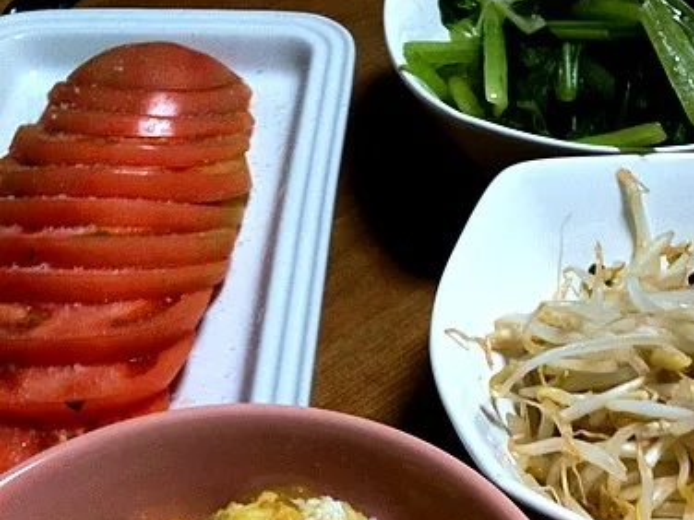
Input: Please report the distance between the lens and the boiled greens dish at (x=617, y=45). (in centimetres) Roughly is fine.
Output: 50 cm
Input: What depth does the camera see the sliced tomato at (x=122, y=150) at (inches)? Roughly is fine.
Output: 18 in
